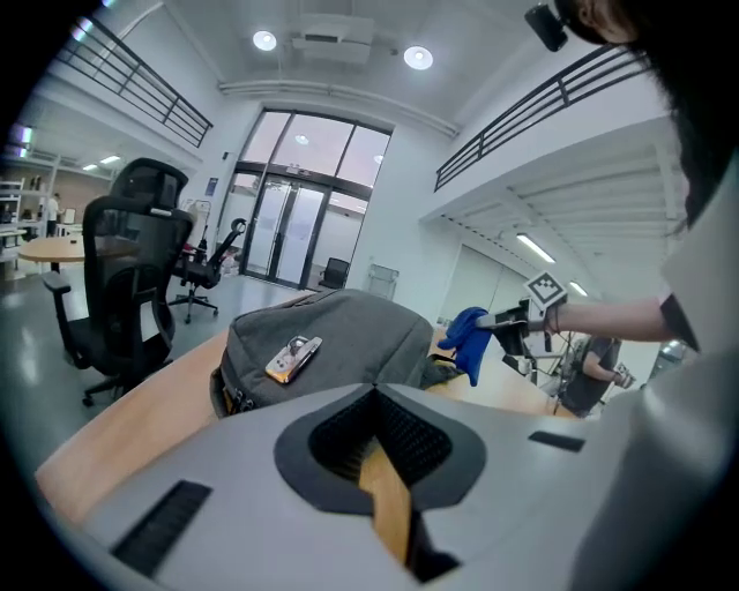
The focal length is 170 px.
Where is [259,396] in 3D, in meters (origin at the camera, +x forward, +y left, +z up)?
(0.161, 0.127, -0.113)

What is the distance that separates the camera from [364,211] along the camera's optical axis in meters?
3.878

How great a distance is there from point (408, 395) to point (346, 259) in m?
4.095

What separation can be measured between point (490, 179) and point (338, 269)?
10.361 ft

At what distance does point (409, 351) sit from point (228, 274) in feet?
14.761

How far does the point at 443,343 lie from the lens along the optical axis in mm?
384

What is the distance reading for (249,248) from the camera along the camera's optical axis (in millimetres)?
3681

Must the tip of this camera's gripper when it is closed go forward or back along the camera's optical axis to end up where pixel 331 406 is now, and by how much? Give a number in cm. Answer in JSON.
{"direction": "back", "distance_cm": 3.3}

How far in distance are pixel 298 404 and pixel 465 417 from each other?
79 mm

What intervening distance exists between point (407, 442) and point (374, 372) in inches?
5.95

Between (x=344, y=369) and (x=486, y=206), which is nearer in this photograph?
(x=344, y=369)

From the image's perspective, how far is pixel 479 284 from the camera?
4.303 m

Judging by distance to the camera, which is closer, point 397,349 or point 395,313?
point 397,349

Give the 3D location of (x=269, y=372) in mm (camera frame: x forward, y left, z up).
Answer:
(198, 133, -99)

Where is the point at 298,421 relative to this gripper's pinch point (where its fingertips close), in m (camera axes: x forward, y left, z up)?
(-0.048, 0.039, 0.000)

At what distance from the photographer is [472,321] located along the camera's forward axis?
35.7 centimetres

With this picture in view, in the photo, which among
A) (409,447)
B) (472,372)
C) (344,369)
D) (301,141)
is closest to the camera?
(409,447)

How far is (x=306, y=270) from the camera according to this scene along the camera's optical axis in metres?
3.932

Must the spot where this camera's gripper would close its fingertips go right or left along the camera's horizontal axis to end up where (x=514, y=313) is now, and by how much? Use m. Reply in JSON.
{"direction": "right", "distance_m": 0.274}

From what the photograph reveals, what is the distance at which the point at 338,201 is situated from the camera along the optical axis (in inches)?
149.17

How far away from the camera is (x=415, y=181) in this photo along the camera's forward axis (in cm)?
358.1

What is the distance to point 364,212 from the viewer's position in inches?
152.55

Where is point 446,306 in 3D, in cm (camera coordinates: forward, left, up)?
(429.0, -190.2, -26.2)

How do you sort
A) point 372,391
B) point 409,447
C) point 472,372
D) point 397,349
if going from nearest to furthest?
point 409,447, point 372,391, point 397,349, point 472,372

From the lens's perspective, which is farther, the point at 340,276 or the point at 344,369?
the point at 340,276

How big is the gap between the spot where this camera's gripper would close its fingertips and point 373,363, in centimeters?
12.7

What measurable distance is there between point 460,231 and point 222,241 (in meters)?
6.005
